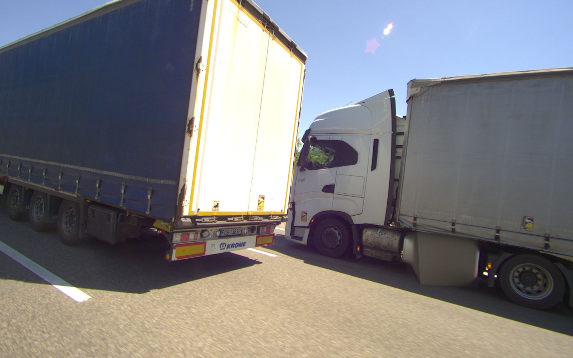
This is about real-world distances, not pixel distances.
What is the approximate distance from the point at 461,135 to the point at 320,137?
10.1ft

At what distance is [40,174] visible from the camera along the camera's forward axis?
5.78m

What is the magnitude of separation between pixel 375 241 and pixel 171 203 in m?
4.56

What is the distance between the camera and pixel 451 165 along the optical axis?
5.82 metres

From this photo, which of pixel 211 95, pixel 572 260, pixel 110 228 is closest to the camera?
pixel 211 95

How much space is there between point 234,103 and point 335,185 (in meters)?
4.33

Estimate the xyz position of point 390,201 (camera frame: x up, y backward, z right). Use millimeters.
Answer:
(-312, -6440, 2243)

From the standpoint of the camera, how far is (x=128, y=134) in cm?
428

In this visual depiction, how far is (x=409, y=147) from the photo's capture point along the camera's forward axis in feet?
21.0

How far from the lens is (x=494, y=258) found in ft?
17.9

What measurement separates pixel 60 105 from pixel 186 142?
146 inches

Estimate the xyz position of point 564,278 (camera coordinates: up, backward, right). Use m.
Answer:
(-1.52, -5.11, 4.80)

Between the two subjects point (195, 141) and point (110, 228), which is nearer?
point (195, 141)

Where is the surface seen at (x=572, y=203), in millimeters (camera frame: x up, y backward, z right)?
(-253, -4874, 4711)

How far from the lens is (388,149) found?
21.5ft

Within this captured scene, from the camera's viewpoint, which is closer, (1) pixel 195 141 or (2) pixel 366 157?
(1) pixel 195 141

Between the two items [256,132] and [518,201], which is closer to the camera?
[256,132]

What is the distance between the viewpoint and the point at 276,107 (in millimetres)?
3454

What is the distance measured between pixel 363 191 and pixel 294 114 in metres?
3.46

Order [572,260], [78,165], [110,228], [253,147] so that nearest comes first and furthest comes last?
[253,147]
[110,228]
[78,165]
[572,260]

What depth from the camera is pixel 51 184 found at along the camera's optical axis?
17.9ft

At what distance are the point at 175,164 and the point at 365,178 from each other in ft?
14.5

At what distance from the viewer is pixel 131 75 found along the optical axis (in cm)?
435
